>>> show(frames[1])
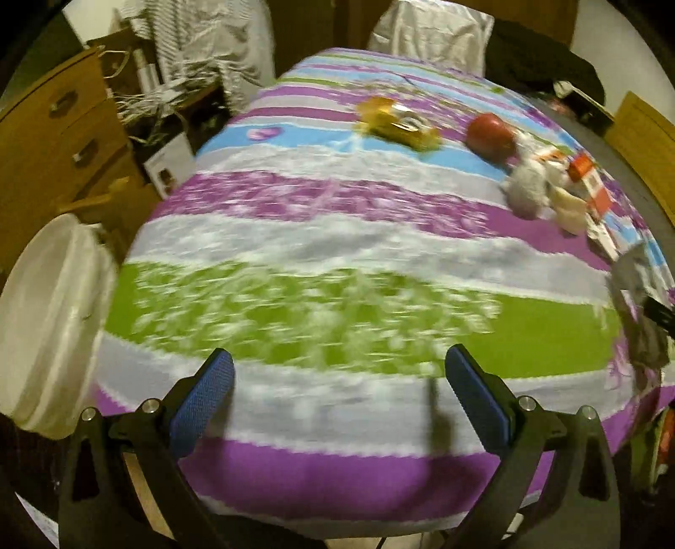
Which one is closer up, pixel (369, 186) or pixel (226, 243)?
Pixel (226, 243).
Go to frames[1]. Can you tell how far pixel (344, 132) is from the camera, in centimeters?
~28.5 centimeters.
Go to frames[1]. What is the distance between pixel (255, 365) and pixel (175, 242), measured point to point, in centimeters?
~12.2 centimeters.
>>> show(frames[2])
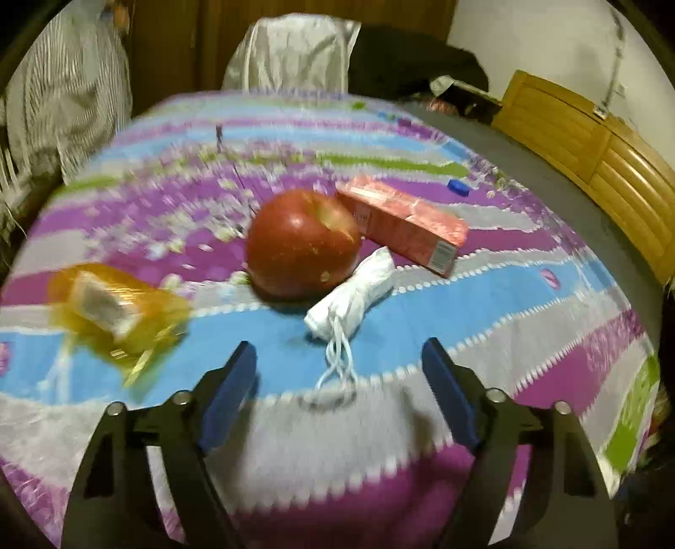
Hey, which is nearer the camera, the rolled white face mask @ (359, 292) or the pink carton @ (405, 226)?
The rolled white face mask.
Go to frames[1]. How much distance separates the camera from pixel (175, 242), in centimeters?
~17.0 centimeters.
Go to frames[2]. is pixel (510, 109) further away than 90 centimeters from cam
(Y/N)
Y.
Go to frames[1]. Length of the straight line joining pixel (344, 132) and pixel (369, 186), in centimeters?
~12.2 centimeters.
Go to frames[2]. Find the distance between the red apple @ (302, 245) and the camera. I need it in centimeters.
~15.4 centimeters.
